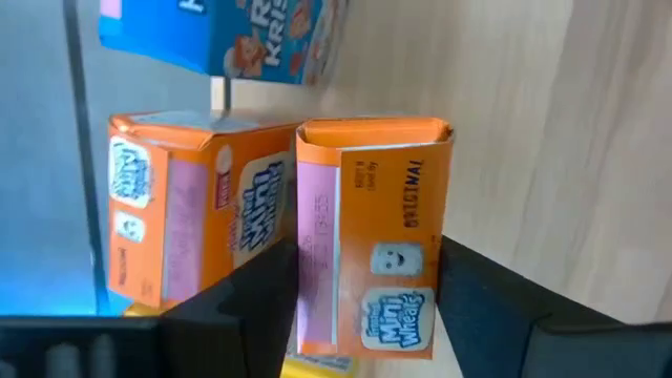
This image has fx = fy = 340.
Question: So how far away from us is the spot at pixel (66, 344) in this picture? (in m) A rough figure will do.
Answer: 0.03 m

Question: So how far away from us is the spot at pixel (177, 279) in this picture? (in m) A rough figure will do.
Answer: 0.12 m

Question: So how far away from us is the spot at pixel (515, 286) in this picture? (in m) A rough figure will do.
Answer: 0.07 m

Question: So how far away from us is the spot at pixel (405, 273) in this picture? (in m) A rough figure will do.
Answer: 0.09 m

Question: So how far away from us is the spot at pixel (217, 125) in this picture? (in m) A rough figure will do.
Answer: 0.13 m

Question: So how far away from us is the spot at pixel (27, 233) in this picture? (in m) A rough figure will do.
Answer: 1.79 m

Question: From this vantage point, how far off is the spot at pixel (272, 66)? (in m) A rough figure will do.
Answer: 0.14 m

